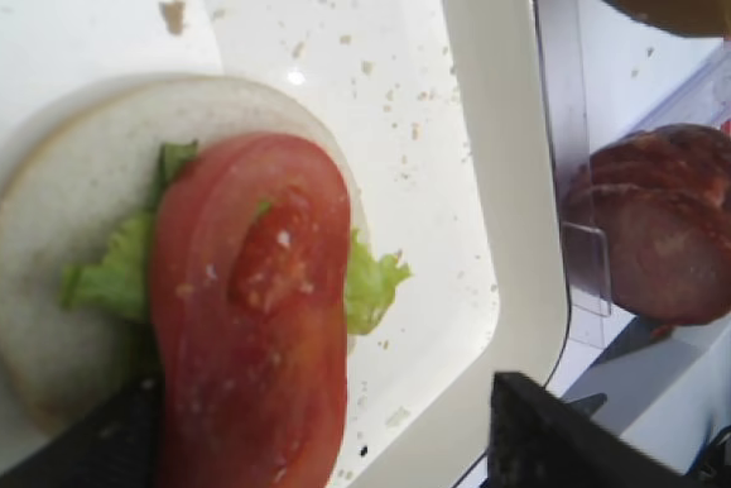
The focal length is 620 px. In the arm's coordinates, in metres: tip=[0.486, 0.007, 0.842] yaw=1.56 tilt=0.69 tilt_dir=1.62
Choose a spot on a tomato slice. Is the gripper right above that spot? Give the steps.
Tomato slice: at (246, 283)
Where the gripper would land: (317, 407)
Offset right in the picture ≈ -0.011 m
Offset up in the picture ≈ 0.028 m
Picture right, in the arm's axes = (cos(yaw), sin(yaw)) = (cos(1.56), sin(1.56)) = (0.011, 1.000)
Picture up, in the arm's axes = (-sin(yaw), cos(yaw)) = (-1.000, 0.011)
Move = offset right · picture right + offset up · picture up = -0.011 · (0.011, 1.000) + 0.028 · (-1.000, 0.011) = (-0.028, -0.011) m
Goal = tip + move = (0.486, 0.007) + (-0.028, -0.011) = (0.458, -0.004) m
Length of the move = √((-0.028)² + (-0.011)²) = 0.030 m
Lined up (within 0.02 m)? 0.030 ≥ 0.02, so no
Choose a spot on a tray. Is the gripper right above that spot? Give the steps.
Tray: at (11, 66)
Where the gripper would land: (317, 407)
Offset right in the picture ≈ -0.035 m
Offset up in the picture ≈ 0.065 m
Picture right, in the arm's axes = (cos(yaw), sin(yaw)) = (cos(1.56), sin(1.56)) = (0.011, 1.000)
Picture up, in the arm's axes = (-sin(yaw), cos(yaw)) = (-1.000, 0.011)
Move = offset right · picture right + offset up · picture up = -0.035 · (0.011, 1.000) + 0.065 · (-1.000, 0.011) = (-0.065, -0.034) m
Goal = tip + move = (0.486, 0.007) + (-0.065, -0.034) = (0.421, -0.027) m
Length of the move = √((-0.065)² + (-0.034)²) = 0.073 m
Lined up (within 0.02 m)? 0.073 ≥ 0.02, so no
